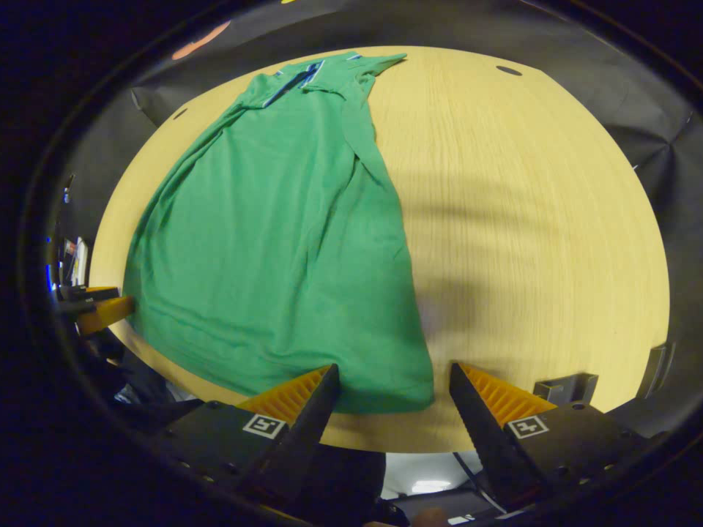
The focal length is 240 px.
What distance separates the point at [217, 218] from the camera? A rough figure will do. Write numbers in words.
eighteen centimetres
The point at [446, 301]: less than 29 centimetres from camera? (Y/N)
Y
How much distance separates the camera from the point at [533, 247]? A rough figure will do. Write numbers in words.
thirteen centimetres
